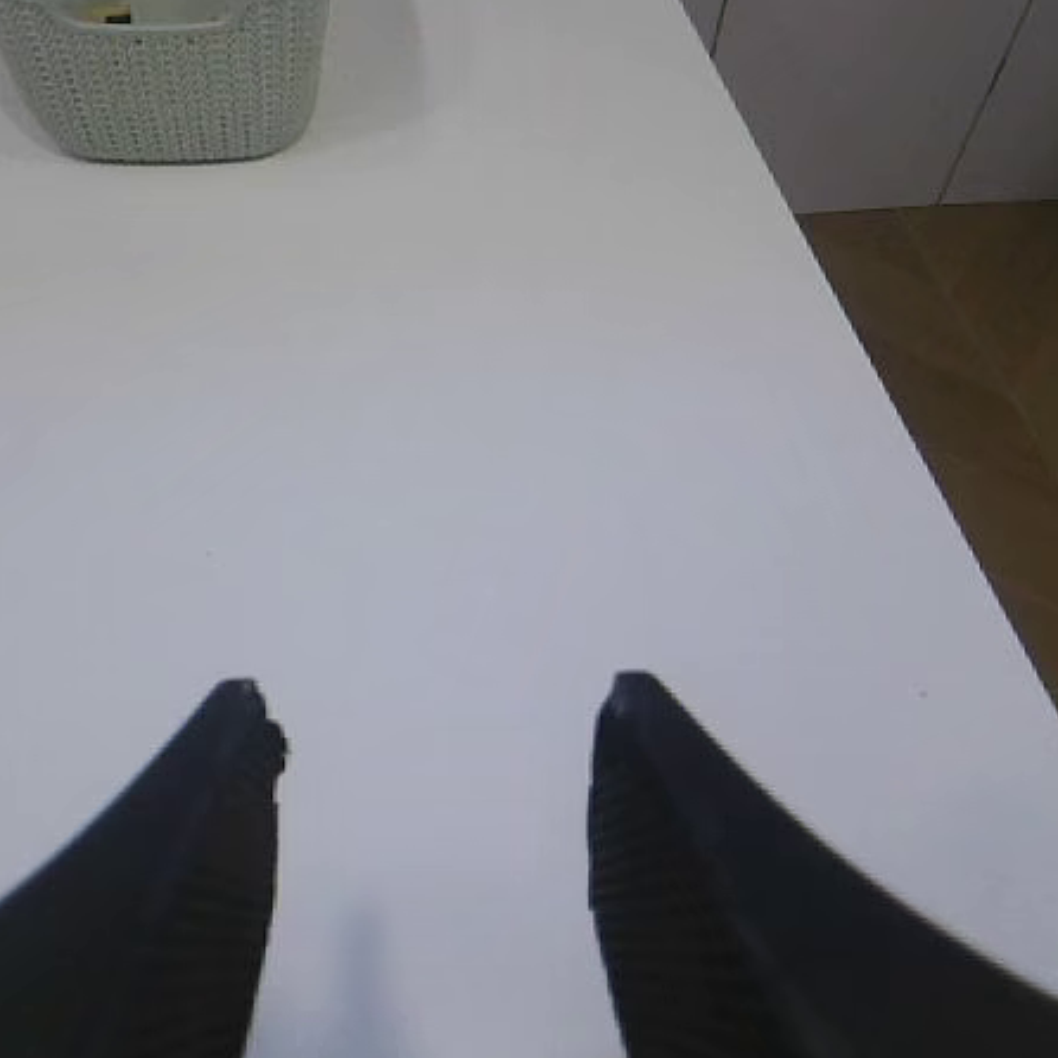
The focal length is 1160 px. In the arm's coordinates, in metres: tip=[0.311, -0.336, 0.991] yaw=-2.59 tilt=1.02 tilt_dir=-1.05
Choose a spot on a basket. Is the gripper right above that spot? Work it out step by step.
Basket: pixel (157, 58)
Where the gripper would land: (374, 1046)
Gap right in the image ≈ -0.095 m
Gap up in the image ≈ 0.379 m
Image right, in the arm's axes = (cos(yaw), sin(yaw)) = (cos(-2.59), sin(-2.59)) = (-0.852, -0.524)
Image up, in the arm's axes = (-sin(yaw), cos(yaw)) = (0.524, -0.852)
Move = gap right × image right + gap up × image up = -0.095 × (-0.852, -0.524) + 0.379 × (0.524, -0.852) = (0.280, -0.273) m
New position = tip + move = (0.311, -0.336) + (0.280, -0.273) = (0.591, -0.609) m
Distance to move = √(0.280² + (-0.273)²) = 0.391 m
Lined up (within 0.02 m)? 0.391 ≥ 0.02, so no
